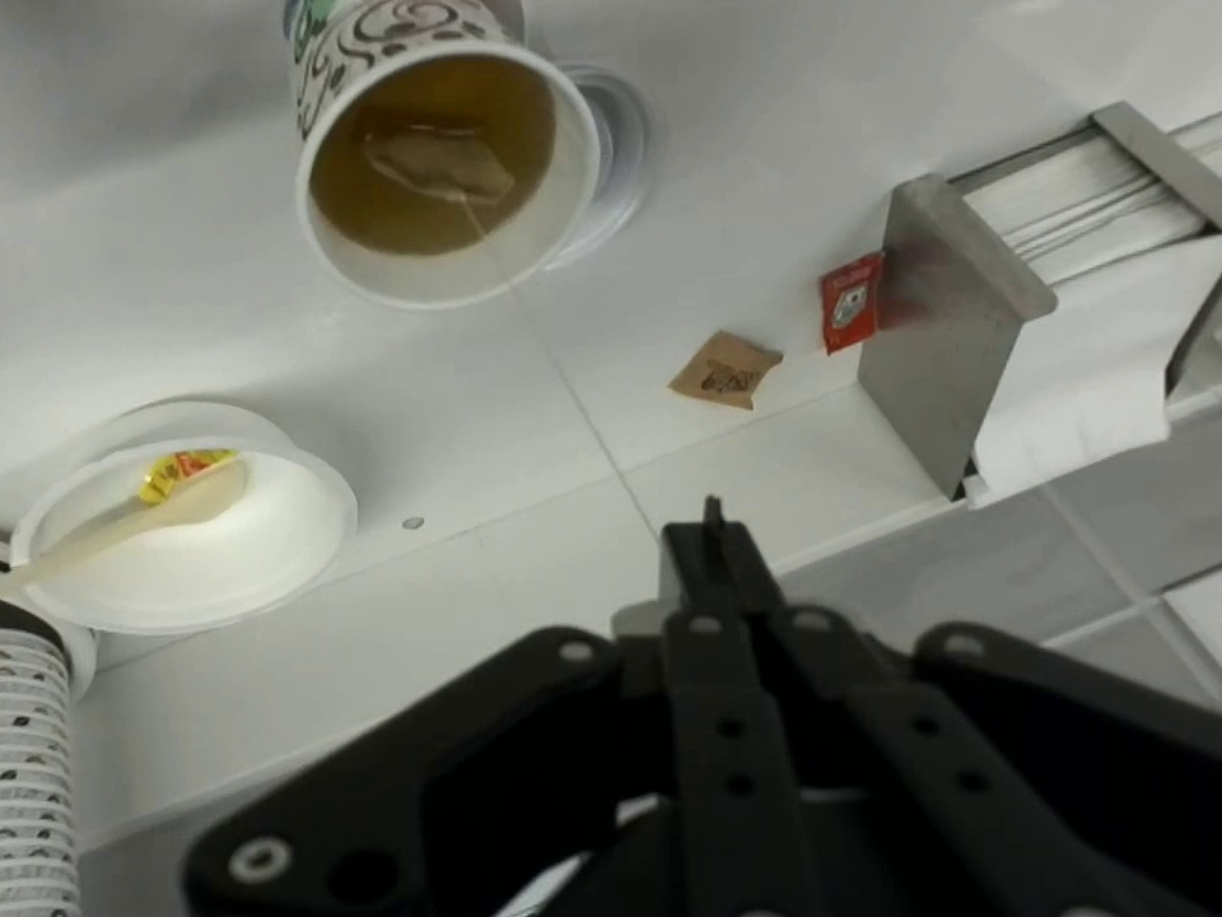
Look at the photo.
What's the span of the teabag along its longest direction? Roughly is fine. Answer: 48 millimeters
